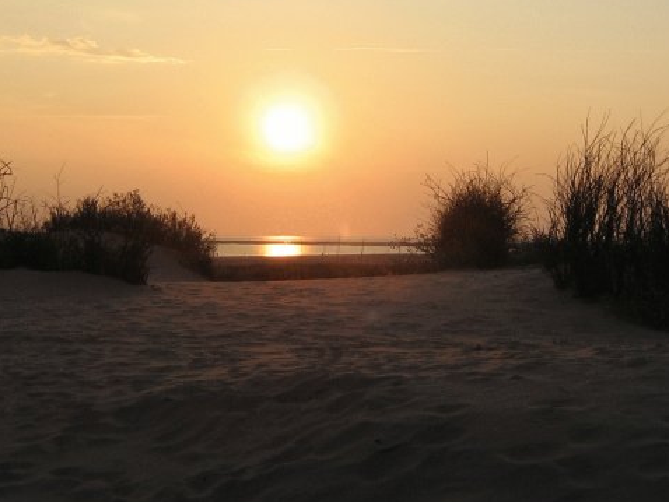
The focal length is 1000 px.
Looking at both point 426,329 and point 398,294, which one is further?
point 398,294

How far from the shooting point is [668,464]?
5.50 meters

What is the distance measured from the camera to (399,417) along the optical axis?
21.6ft

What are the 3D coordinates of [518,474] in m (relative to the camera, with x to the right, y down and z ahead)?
(1.01, 1.23, 5.57)

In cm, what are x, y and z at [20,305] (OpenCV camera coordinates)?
(-419, 73, 1337)

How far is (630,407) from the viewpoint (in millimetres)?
6400

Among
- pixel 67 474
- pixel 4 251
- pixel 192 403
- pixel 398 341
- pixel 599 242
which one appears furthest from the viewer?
pixel 4 251

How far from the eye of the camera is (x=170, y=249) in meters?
22.1

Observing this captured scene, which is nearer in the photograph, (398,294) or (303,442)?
(303,442)

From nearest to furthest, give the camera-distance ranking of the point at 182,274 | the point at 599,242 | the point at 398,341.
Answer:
the point at 398,341, the point at 599,242, the point at 182,274

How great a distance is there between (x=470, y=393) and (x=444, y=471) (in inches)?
52.5

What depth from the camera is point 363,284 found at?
16065 mm

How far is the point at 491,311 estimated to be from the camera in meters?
12.4

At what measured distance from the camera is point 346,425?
6628 millimetres

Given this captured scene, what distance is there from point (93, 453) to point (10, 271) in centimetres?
977

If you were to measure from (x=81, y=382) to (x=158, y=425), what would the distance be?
152cm

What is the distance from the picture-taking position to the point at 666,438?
5.83m

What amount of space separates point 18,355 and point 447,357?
162 inches

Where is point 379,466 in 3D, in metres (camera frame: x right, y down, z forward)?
(0.27, 1.26, 5.95)

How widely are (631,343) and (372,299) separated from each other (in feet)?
16.5

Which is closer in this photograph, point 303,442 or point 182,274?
point 303,442

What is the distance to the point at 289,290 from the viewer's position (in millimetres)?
15788

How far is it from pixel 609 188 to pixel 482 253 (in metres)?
6.90
